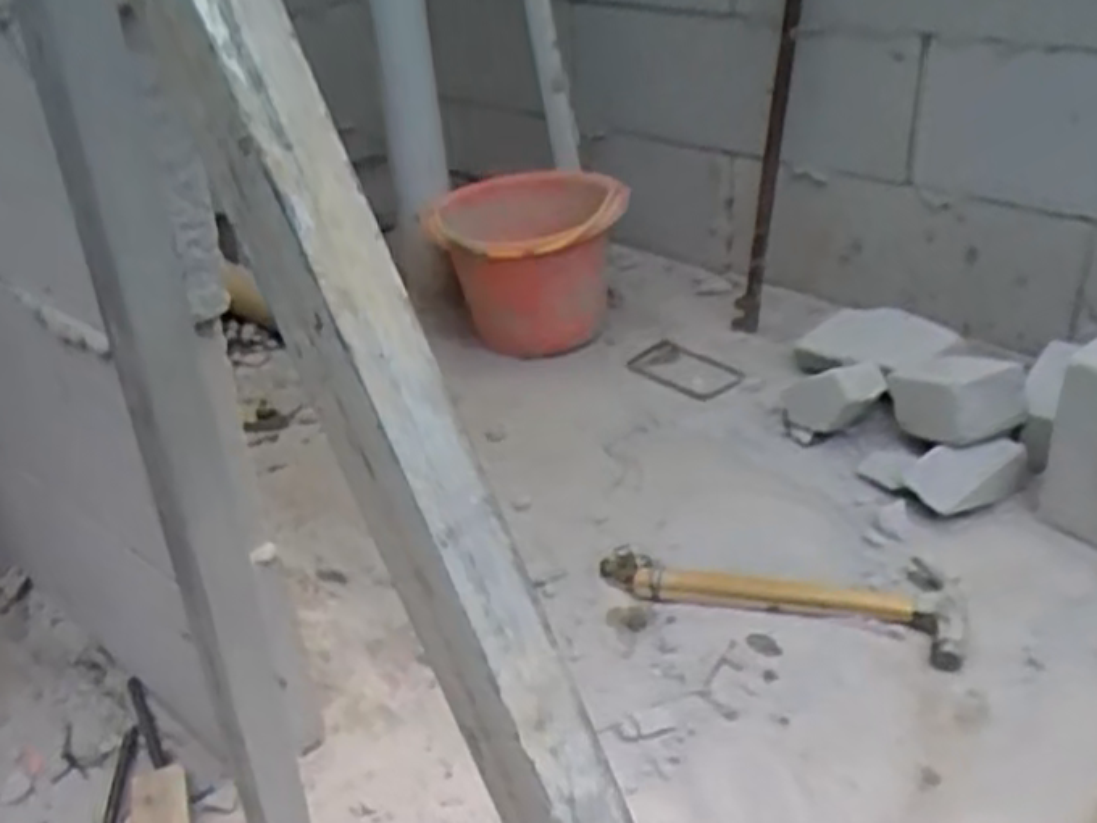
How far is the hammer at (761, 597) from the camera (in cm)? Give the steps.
Opposite edges: (605, 556), (967, 640)
Physical size parallel to the image plane ≈ 37.1 cm
Size in pixels = √((967 − 605)² + (640 − 556)²) = 372 px
Focal length ≈ 1080 px
Depth = focal length × physical size / size in pixels = 1080 × 37.1 / 372 = 107.7 cm
